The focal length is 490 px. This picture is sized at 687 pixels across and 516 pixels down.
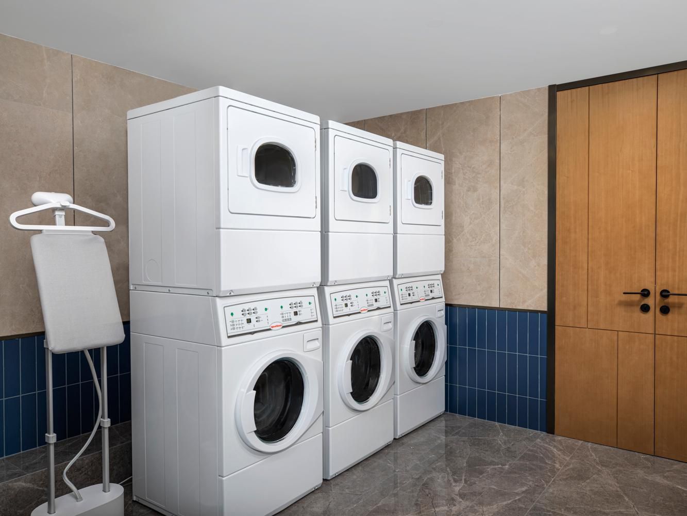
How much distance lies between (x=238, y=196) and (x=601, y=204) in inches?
94.3

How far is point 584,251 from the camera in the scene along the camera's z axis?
10.7 feet

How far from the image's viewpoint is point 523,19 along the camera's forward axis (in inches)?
94.2

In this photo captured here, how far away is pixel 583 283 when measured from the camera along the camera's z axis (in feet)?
10.7

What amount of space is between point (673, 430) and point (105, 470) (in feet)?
10.5

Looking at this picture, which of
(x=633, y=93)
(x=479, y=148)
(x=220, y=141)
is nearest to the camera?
(x=220, y=141)

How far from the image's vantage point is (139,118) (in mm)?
2410

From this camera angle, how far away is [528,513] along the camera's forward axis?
7.90 ft

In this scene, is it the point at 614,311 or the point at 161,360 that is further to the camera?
the point at 614,311

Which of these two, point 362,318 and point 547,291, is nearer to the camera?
point 362,318

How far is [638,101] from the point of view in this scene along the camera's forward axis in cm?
306

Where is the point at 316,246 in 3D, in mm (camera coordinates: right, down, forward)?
(-143, -58, 2549)

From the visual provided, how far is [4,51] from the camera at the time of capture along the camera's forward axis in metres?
2.50

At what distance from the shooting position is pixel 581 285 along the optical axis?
3283 millimetres

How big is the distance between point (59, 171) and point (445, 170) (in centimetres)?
268

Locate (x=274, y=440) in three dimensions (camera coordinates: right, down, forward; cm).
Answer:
(-33, 88, 235)

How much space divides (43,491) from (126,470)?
47 centimetres

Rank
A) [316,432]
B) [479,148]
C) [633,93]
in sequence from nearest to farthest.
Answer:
1. [316,432]
2. [633,93]
3. [479,148]

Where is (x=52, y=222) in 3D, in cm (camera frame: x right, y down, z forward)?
(-163, -20, 272)

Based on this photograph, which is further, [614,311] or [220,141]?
[614,311]

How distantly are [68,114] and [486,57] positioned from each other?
2.43 meters

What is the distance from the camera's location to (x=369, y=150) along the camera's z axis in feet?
9.79

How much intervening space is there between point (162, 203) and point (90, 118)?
100 cm
